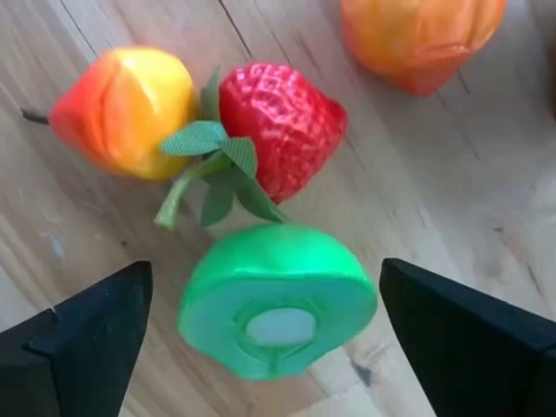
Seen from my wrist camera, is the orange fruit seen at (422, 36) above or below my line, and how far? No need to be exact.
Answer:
up: 0.06 metres
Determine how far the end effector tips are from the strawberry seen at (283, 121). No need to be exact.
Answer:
0.05 metres
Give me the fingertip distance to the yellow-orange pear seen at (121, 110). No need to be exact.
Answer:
0.06 metres
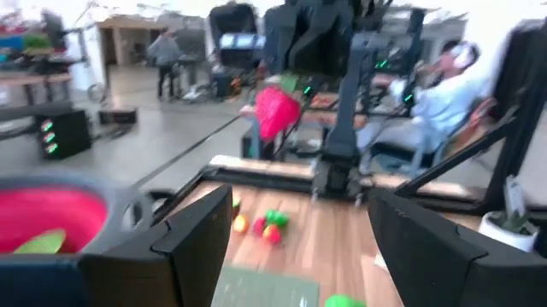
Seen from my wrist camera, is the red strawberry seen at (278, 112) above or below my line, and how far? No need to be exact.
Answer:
up: 0.02 metres
